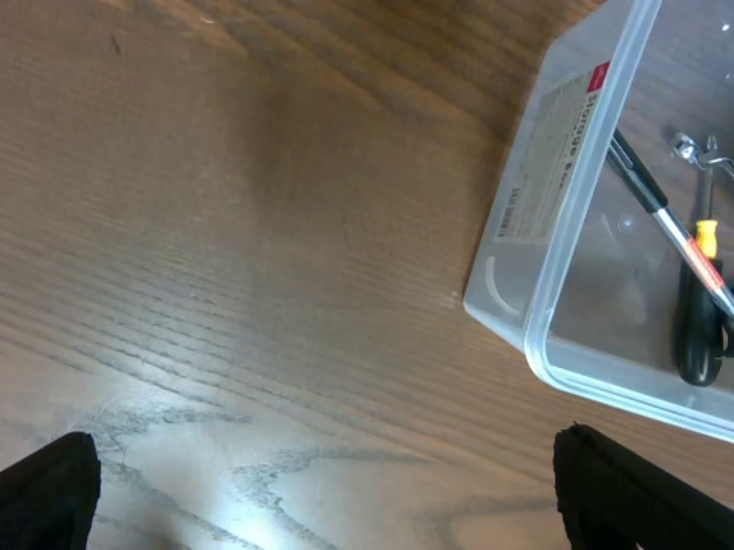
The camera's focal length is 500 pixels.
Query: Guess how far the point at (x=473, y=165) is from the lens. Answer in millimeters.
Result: The point at (x=473, y=165) sits about 282mm away.
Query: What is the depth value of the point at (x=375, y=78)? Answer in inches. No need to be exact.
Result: Close to 10in.
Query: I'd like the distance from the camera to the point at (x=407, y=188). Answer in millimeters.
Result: It's 275mm away.
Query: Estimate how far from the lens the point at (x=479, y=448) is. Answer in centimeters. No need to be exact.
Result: Around 30cm.
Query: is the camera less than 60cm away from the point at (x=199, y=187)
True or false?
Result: True.
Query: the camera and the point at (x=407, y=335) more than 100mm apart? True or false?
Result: True.
